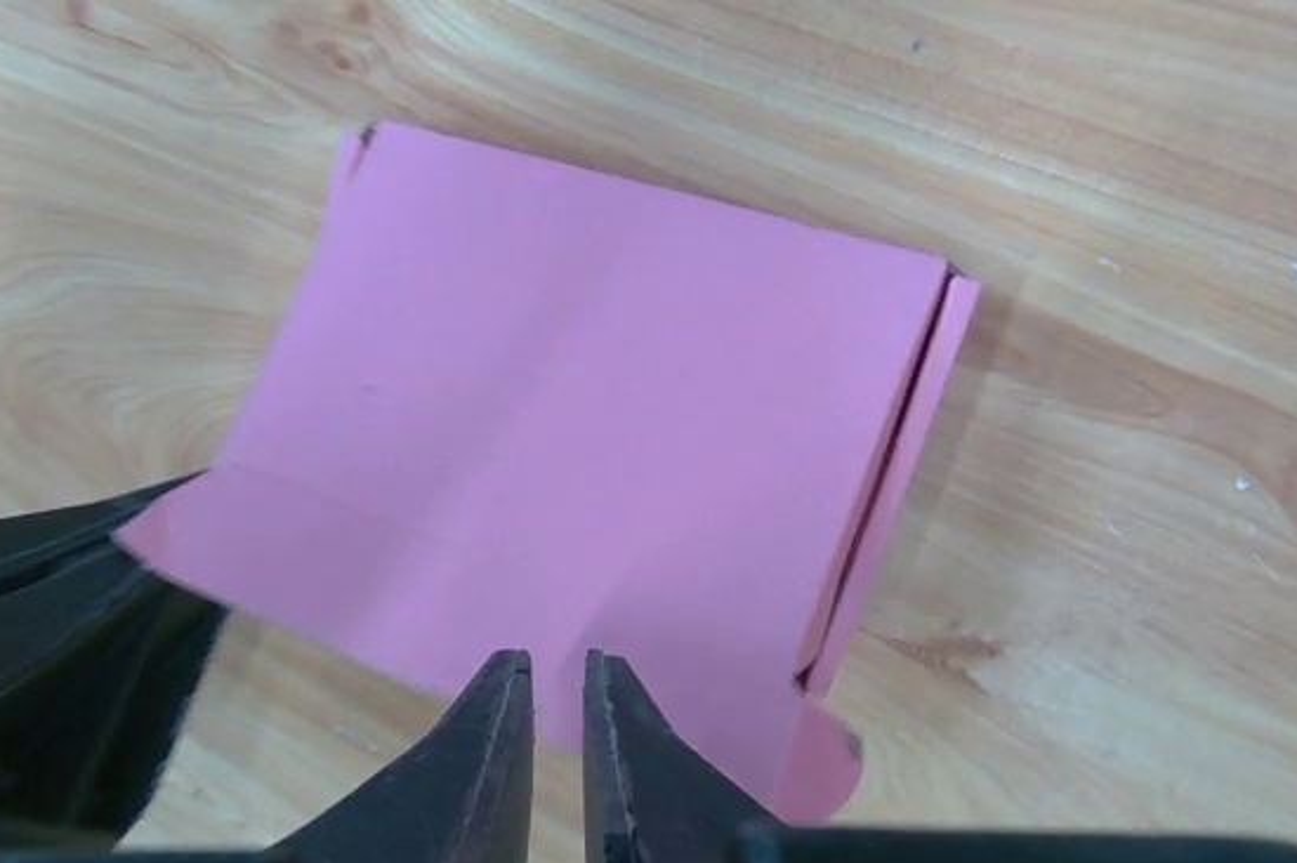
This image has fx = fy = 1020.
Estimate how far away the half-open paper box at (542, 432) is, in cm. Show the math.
True size ~ 13.5 cm
Opposite edges: (274, 344), (885, 545)
Size in the image = sqrt((885 - 274)**2 + (545 - 344)**2) = 643 px
Depth = focal length * true size / size in the image = 1020 * 13.5 / 643 = 21.4 cm
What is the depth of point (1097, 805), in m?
0.210
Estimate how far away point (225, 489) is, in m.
0.205
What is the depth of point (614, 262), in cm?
21.0
